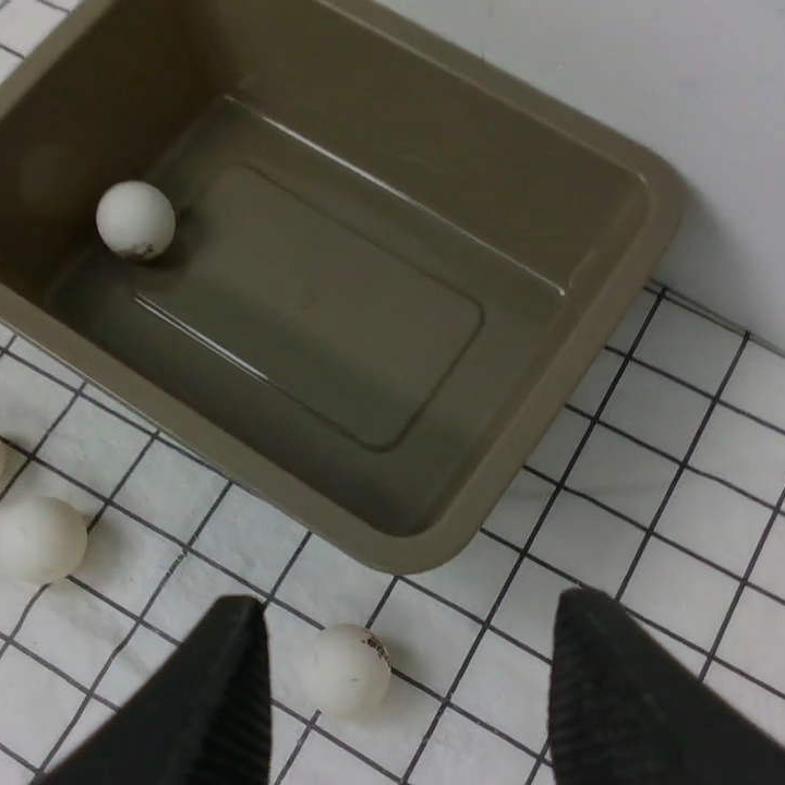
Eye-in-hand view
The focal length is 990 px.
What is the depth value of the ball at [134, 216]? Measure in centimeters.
51.6 cm
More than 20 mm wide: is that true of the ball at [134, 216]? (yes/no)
yes
